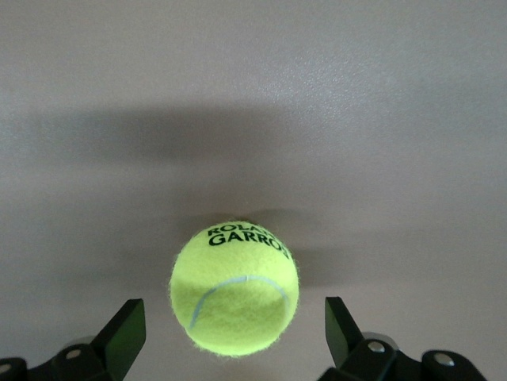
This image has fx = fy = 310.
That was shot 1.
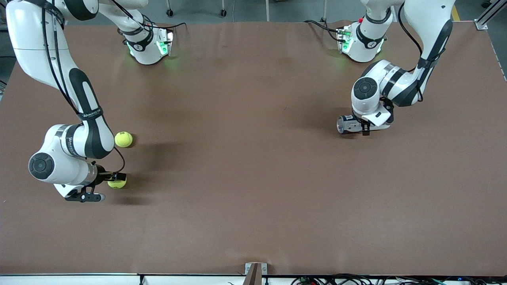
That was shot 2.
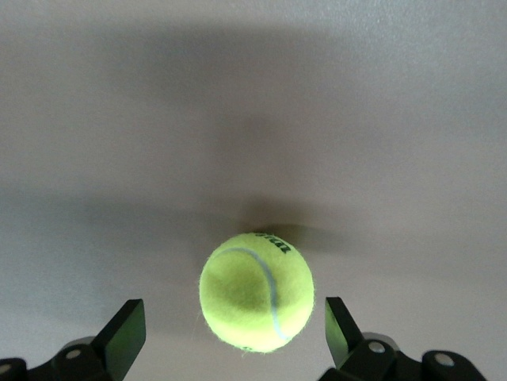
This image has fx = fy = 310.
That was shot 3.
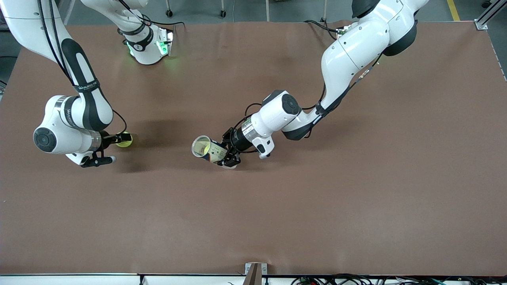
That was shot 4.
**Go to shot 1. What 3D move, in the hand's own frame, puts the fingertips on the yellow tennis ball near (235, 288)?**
0.1 in right, 0.7 in up and 0.9 in back.

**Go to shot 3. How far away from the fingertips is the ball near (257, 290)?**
Around 0.7 in.

